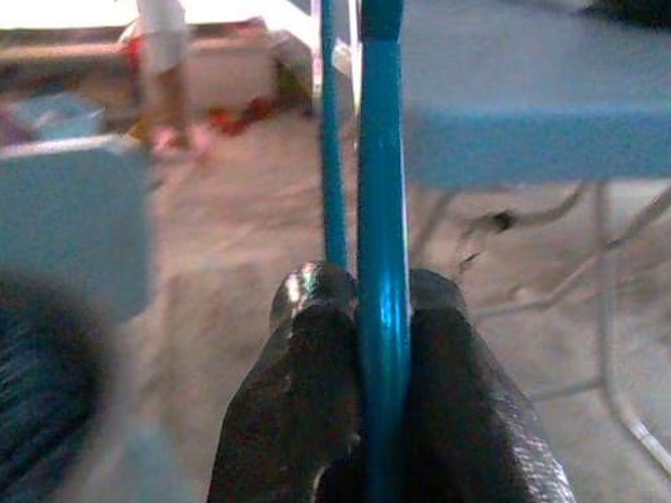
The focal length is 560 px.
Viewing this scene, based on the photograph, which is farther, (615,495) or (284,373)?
(615,495)

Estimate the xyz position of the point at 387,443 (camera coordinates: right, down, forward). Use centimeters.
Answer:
(0.6, 2.3, 6.4)

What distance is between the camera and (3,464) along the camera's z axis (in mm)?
291

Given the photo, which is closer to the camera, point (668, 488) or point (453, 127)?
point (453, 127)

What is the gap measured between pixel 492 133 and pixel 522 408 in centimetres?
22.8

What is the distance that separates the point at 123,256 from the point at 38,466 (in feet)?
0.867

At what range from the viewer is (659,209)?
826mm

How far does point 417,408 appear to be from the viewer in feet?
0.208

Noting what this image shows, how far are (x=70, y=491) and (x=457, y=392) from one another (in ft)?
0.854

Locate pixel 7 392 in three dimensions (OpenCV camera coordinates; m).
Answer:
(-0.203, 0.088, 0.335)

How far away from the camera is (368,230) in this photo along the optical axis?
75mm

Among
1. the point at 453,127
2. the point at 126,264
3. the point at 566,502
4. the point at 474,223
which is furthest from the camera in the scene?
the point at 474,223

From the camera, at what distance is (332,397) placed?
0.202ft

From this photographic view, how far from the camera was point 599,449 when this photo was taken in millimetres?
974

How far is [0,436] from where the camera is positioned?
0.306 meters

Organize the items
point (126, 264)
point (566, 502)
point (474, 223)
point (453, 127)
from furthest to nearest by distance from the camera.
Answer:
1. point (474, 223)
2. point (126, 264)
3. point (453, 127)
4. point (566, 502)

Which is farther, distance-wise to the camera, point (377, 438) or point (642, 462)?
point (642, 462)

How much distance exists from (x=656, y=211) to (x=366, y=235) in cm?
89.6

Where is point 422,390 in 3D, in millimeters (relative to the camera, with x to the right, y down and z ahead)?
(10, 16, 65)

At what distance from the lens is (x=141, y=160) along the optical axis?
0.510 meters

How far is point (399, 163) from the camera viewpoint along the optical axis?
0.080 metres

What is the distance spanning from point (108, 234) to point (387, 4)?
48.3 cm
